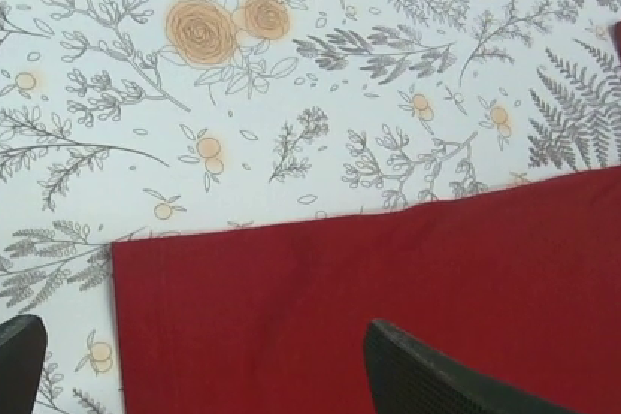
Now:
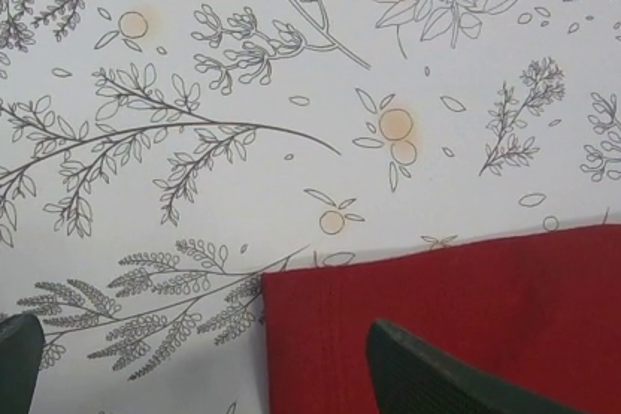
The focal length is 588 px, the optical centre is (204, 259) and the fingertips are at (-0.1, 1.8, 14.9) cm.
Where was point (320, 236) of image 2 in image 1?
[154, 220]
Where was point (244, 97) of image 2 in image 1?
[101, 129]
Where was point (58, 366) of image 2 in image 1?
out of view
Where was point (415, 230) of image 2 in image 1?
[223, 217]
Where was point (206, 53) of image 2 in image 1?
[76, 99]
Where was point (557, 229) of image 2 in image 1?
[324, 218]
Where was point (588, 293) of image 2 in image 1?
[346, 261]
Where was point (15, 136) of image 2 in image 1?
out of view
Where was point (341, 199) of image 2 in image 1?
[169, 196]
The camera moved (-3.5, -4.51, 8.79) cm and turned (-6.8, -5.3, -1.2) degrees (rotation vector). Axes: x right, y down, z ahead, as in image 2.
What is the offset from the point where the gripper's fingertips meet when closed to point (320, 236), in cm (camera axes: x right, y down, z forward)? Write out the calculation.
In image 1: (154, 220)
Lens distortion: small
Corrected for the turn = (154, 220) rotated by (6.8, 5.3, 1.2) degrees = (210, 149)
Disparity in x = 210 - 320 = -110 px
Pixels from centre = 210 - 204 = 6 px
Depth = (focal length · move right - pixels from centre · move ahead) / disparity = (588 · (-3.5) - 6 · 8.79) / (-110) = (-2058 - 52.74) / (-110) = -2110.74 / (-110) = 19.2 cm
Right of the camera = (x - centre x) · depth / focal length = (320 - 204) · 19.2 / 588 = 3.8 cm
Down from the camera = (y - centre y) · depth / focal length = (236 - 259) · 19.2 / 588 = -0.8 cm
From the fingertips = (right, down, depth) - fingertips = (3.8, -0.8, 19.2) - (-0.1, 1.8, 14.9) = (3.9, -2.6, 4.3) cm
Between the fingers? no
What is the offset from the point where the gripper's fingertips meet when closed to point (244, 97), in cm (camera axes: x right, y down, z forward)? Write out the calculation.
In image 1: (101, 129)
Lens distortion: small
Corrected for the turn = (101, 129) rotated by (6.8, 5.3, 1.2) degrees = (157, 54)
Disparity in x = 157 - 244 = -87 px
Pixels from centre = 157 - 204 = -47 px
Depth = (focal length · move right - pixels from centre · move ahead) / disparity = (588 · (-3.5) - (-47) · 8.79) / (-87) = (-2058 - (-413.13)) / (-87) = -1644.87 / (-87) = 18.9 cm
Right of the camera = (x - centre x) · depth / focal length = (244 - 204) · 18.9 / 588 = 1.3 cm
Down from the camera = (y - centre y) · depth / focal length = (97 - 259) · 18.9 / 588 = -5.2 cm
From the fingertips = (right, down, depth) - fingertips = (1.3, -5.2, 18.9) - (-0.1, 1.8, 14.9) = (1.4, -7.0, 4.0) cm
Between the fingers? no
